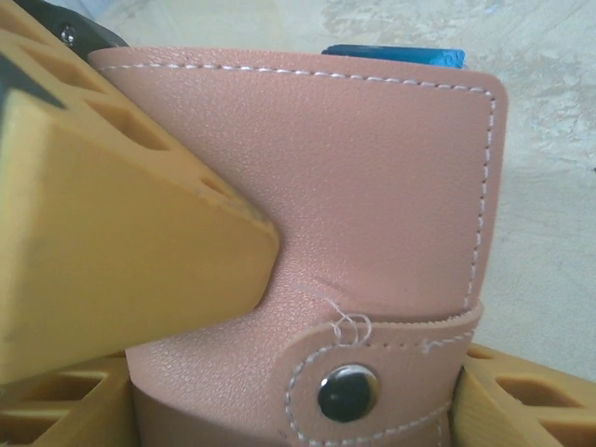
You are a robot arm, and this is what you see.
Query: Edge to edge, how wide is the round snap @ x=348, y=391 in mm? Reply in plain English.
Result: Measured across, the round snap @ x=348, y=391 comes to 10 millimetres.
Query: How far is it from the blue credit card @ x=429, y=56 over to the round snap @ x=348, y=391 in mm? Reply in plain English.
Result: The distance from the blue credit card @ x=429, y=56 to the round snap @ x=348, y=391 is 216 millimetres.
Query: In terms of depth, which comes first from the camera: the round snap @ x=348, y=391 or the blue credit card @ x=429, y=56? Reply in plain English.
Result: Between the round snap @ x=348, y=391 and the blue credit card @ x=429, y=56, the one more in the foreground is the round snap.
